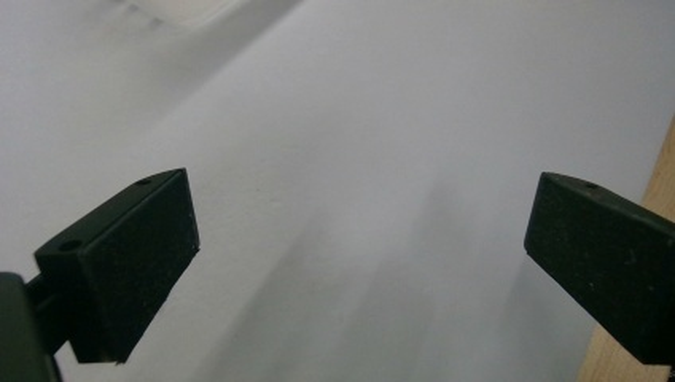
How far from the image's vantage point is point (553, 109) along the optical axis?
16.1cm

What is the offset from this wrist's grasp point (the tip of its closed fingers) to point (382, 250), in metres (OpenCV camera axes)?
(0.008, 0.021, 0.022)

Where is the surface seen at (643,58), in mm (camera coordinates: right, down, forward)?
(154, -67, 173)

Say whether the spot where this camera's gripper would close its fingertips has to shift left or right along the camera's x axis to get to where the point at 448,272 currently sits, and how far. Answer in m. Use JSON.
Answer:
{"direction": "right", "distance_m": 0.031}

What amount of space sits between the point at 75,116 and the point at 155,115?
0.142ft

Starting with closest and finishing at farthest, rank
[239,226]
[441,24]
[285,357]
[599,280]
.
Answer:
[599,280] < [285,357] < [239,226] < [441,24]

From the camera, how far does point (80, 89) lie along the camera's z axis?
18.7 cm

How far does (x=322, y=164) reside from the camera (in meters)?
0.154

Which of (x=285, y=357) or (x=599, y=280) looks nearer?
(x=599, y=280)

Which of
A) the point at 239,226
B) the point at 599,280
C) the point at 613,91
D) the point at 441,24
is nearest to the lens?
the point at 599,280

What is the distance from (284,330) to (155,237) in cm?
6.5

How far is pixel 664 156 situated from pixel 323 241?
0.148 m

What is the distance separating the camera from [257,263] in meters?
0.135

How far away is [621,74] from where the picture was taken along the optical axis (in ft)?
0.554

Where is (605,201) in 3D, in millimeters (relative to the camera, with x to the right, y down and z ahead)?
(56, 2, 71)

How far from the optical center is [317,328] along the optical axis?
122 millimetres

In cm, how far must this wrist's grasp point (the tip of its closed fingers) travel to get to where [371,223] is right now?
3.0

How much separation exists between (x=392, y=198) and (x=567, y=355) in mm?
80

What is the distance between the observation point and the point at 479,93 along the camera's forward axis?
0.553 ft

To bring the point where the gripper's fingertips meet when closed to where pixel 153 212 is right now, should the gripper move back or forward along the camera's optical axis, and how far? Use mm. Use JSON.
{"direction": "back", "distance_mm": 37}

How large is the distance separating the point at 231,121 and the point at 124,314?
0.391 ft

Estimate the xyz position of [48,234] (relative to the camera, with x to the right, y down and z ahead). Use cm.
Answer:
(-12.3, 1.9, 14.6)

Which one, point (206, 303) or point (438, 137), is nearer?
point (206, 303)

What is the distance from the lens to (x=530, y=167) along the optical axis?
0.147 m

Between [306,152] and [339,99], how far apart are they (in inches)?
1.36

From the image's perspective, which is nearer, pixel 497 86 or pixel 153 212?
pixel 153 212

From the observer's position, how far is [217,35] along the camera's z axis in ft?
0.661
